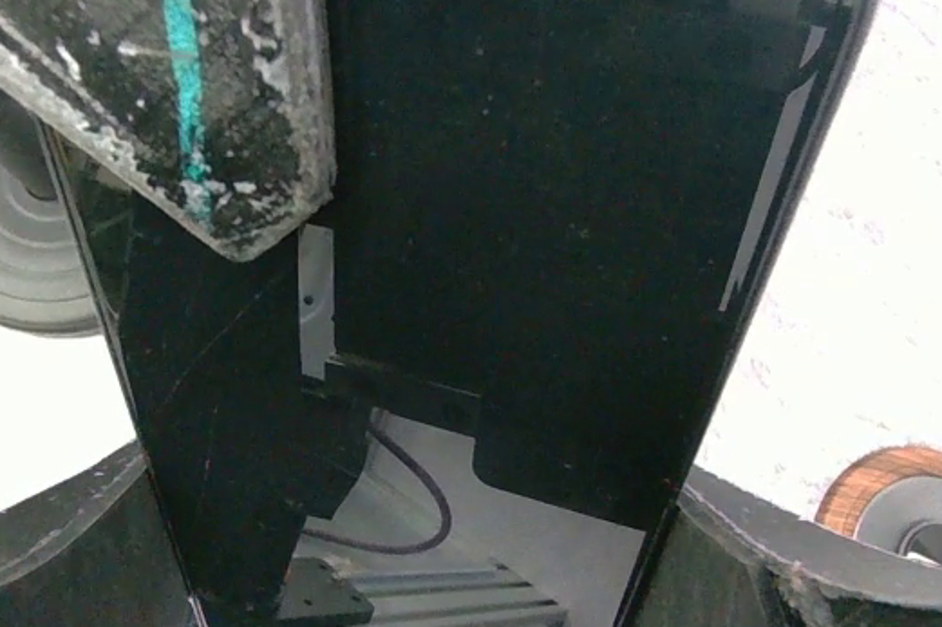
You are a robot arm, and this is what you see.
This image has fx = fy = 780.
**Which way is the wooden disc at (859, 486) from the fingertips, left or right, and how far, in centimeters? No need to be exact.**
right 19

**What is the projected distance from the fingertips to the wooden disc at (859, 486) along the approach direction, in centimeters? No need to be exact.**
7

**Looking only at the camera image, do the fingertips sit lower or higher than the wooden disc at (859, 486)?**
higher

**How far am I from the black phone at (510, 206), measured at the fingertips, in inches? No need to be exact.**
3

